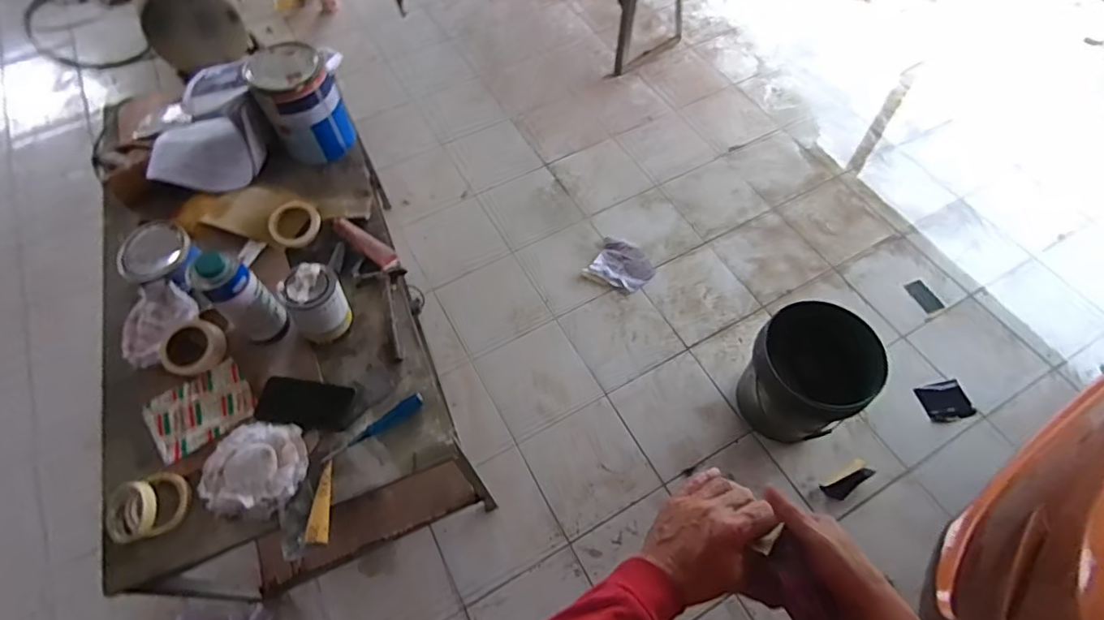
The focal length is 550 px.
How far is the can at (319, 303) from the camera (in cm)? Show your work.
Edges: (295, 266), (338, 339)
Real span across the line of sight ≈ 15.8 cm
Span in the image = sqrt((338 - 295)^2 + (339 - 266)^2) = 85 px
Depth = focal length * real span / span in the image = 550 * 15.8 / 85 = 102.2 cm
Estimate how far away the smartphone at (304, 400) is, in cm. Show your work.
Edges: (259, 396), (351, 412)
Real span across the line of sight ≈ 16.9 cm
Span in the image = sqrt((351 - 259)^2 + (412 - 396)^2) = 93 px
Depth = focal length * real span / span in the image = 550 * 16.9 / 93 = 99.9 cm
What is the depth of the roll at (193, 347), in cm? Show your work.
Edges: (159, 347), (227, 347)
Real span across the line of sight ≈ 12.7 cm
Span in the image = 227 - 159 = 68 px
Depth = focal length * real span / span in the image = 550 * 12.7 / 68 = 102.7 cm
